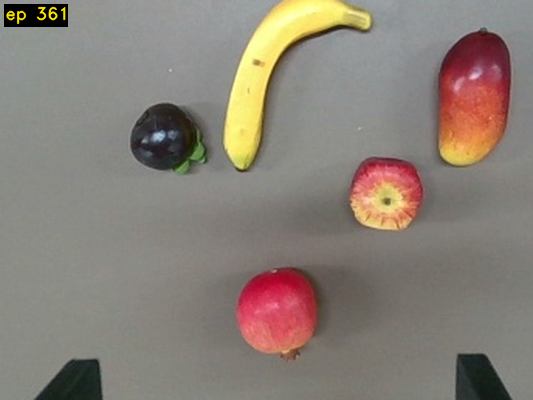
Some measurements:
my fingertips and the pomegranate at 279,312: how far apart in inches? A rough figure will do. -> 15 inches
